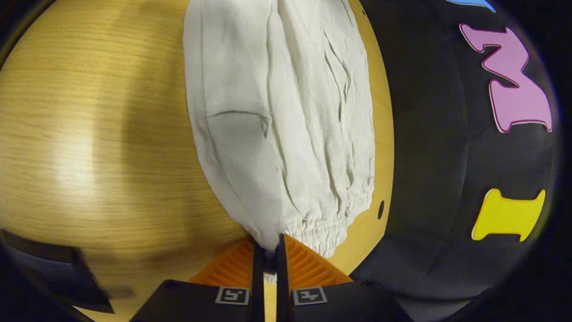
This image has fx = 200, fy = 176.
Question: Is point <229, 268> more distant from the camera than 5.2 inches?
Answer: No.

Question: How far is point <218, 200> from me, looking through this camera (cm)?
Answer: Around 12.4 centimeters.

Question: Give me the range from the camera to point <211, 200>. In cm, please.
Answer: I'd say 12.1 centimeters.

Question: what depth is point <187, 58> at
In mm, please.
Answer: That's 94 millimeters.

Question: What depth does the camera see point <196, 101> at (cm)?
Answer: 10.2 centimeters.

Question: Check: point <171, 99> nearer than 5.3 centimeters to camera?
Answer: No.

